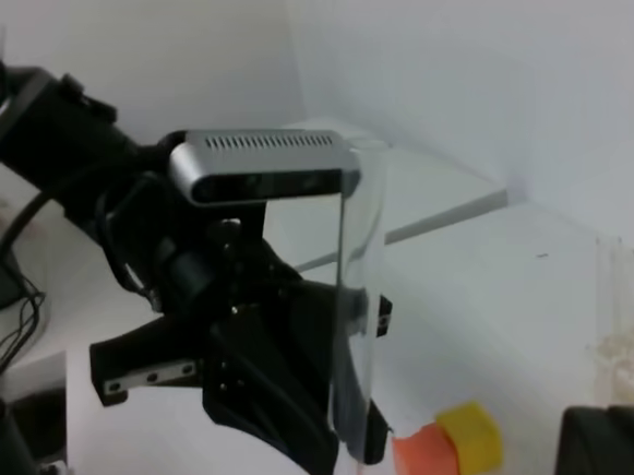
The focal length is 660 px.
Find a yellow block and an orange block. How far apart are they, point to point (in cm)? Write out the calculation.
Yellow block: pixel (471, 438), depth ≈ 46.6 cm
Orange block: pixel (425, 464), depth ≈ 45.8 cm
Offset in the image plane ≈ 3.7 cm
Depth offset = 46.6 - 45.8 = 0.8 cm
Distance = √(offset in the image plane² + depth offset²) = √(3.7² + 0.8²) = 3.8 cm
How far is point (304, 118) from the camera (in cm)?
158.4
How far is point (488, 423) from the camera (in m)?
0.475
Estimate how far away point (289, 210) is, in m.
1.004
